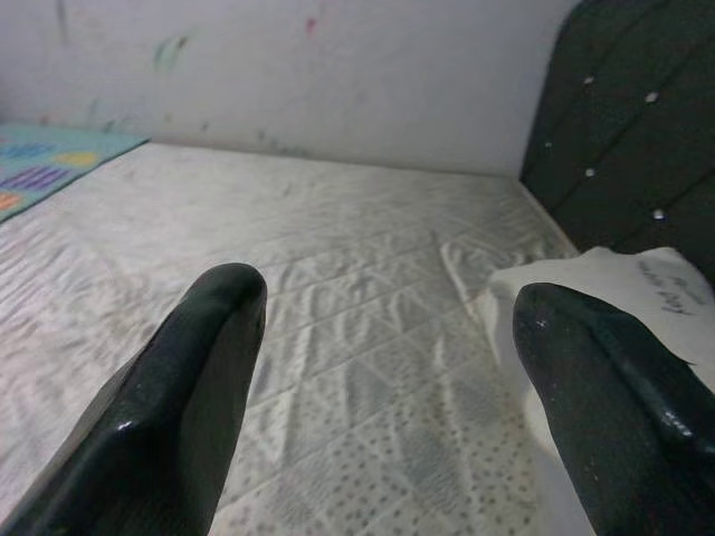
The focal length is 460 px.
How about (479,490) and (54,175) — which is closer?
(479,490)

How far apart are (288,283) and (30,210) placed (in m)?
0.61

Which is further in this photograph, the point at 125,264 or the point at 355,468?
the point at 125,264

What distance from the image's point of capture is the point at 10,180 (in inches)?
41.52

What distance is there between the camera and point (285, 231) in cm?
96.2

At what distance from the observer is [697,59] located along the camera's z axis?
28.17 inches

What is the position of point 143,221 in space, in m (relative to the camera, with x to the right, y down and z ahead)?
(-0.457, -0.098, 0.944)

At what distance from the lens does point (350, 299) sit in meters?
0.77

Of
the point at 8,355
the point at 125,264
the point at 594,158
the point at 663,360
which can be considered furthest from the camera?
the point at 594,158

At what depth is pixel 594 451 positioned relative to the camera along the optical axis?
2.87 inches

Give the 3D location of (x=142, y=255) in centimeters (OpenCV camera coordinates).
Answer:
(-40.4, -2.5, 83.0)

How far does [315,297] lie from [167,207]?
474mm

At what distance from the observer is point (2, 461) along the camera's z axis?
463 millimetres

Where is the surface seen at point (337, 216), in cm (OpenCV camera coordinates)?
(-5.6, -12.2, 105.7)

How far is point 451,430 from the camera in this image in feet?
1.81

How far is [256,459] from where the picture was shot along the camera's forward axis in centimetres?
48.9

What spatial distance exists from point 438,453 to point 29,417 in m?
0.47

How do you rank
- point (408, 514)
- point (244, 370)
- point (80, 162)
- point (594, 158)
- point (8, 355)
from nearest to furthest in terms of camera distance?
point (244, 370)
point (408, 514)
point (8, 355)
point (594, 158)
point (80, 162)

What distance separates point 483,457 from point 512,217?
749 mm

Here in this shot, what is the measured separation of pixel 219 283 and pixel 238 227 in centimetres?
91.1

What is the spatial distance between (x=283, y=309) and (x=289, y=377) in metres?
0.15

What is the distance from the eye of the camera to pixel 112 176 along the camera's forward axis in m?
1.14

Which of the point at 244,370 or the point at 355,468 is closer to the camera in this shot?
the point at 244,370
